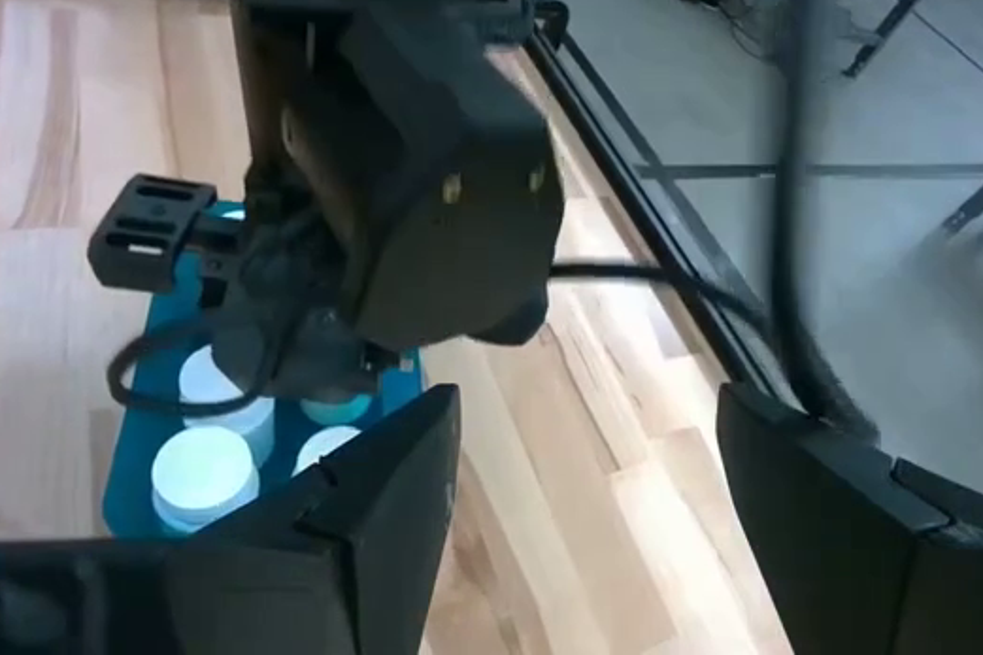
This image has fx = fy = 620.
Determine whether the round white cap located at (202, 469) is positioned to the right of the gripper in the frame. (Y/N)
N

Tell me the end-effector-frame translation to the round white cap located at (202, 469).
14.7 cm left / 8.8 cm down / 11.0 cm forward

